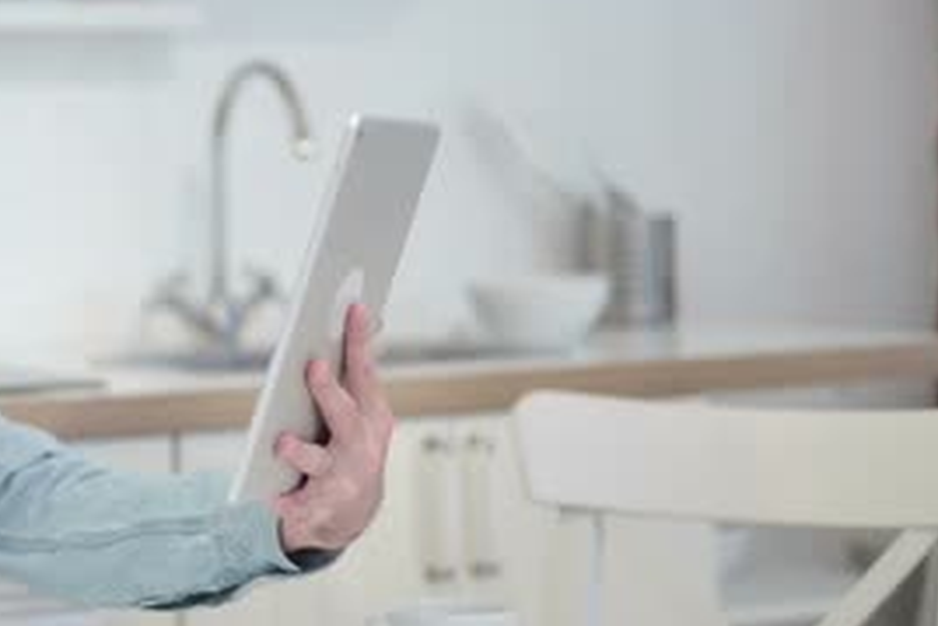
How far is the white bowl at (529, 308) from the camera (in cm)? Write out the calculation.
Endpoints: (467, 297), (608, 297)
Real size ~ 18.9 cm
Size in pixels = 608 - 467 = 141 px
Focal length ~ 2620 px
Distance = focal length * real size / size in pixels = 2620 * 18.9 / 141 = 351.2 cm
